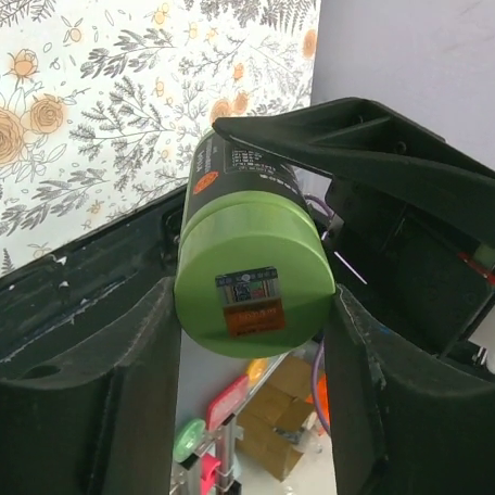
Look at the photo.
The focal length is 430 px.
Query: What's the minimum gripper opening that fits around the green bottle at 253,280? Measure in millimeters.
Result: about 46 mm
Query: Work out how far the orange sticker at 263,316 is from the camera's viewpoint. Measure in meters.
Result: about 0.132 m
